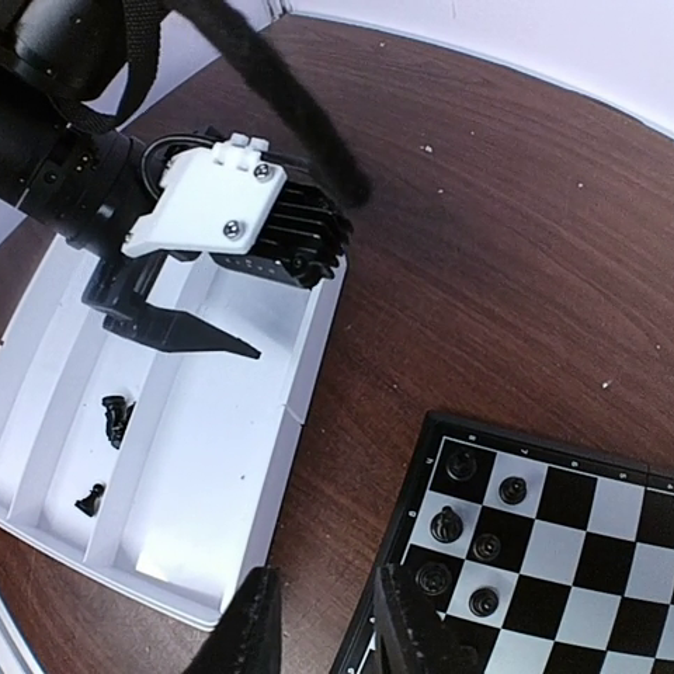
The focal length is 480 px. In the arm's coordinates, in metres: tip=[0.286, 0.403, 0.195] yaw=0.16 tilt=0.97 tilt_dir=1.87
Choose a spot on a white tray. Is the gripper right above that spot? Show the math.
White tray: pixel (195, 478)
Where the gripper would land: (393, 588)
Offset right in the image ≈ -0.123 m
Offset up in the image ≈ 0.072 m
Image right, in the arm's axes = (cos(yaw), sin(yaw)) = (cos(0.16), sin(0.16)) = (0.987, 0.159)
Image up, in the arm's axes = (-sin(yaw), cos(yaw)) = (-0.159, 0.987)
Move = offset right · image right + offset up · image up = -0.123 · (0.987, 0.159) + 0.072 · (-0.159, 0.987) = (-0.133, 0.052) m
Target = tip + move = (0.286, 0.403) + (-0.133, 0.052) = (0.153, 0.455) m
Length of the move = √((-0.133)² + 0.052²) = 0.143 m
Lined up (within 0.02 m)? 0.143 ≥ 0.02, so no
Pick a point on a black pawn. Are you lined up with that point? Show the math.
Black pawn: pixel (445, 523)
Where the gripper would land: (393, 588)
Offset right in the image ≈ 0.031 m
Offset up in the image ≈ 0.031 m
Image right, in the arm's axes = (cos(yaw), sin(yaw)) = (cos(0.16), sin(0.16)) = (0.987, 0.159)
Image up, in the arm's axes = (-sin(yaw), cos(yaw)) = (-0.159, 0.987)
Move = offset right · image right + offset up · image up = 0.031 · (0.987, 0.159) + 0.031 · (-0.159, 0.987) = (0.026, 0.036) m
Target = tip + move = (0.286, 0.403) + (0.026, 0.036) = (0.312, 0.439) m
Length of the move = √(0.026² + 0.036²) = 0.044 m
Lined up (within 0.02 m)? 0.044 ≥ 0.02, so no
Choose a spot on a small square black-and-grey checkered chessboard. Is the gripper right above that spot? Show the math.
Small square black-and-grey checkered chessboard: pixel (619, 562)
Where the gripper would land: (393, 588)
Offset right in the image ≈ 0.130 m
Offset up in the image ≈ -0.005 m (measured in the arm's xy plane; from this camera angle, the point appears above the landing spot)
Image right, in the arm's axes = (cos(yaw), sin(yaw)) = (cos(0.16), sin(0.16)) = (0.987, 0.159)
Image up, in the arm's axes = (-sin(yaw), cos(yaw)) = (-0.159, 0.987)
Move = offset right · image right + offset up · image up = 0.130 · (0.987, 0.159) + (-0.005) · (-0.159, 0.987) = (0.129, 0.016) m
Target = tip + move = (0.286, 0.403) + (0.129, 0.016) = (0.415, 0.419) m
Length of the move = √(0.129² + 0.016²) = 0.130 m
Lined up (within 0.02 m)? 0.130 ≥ 0.02, so no
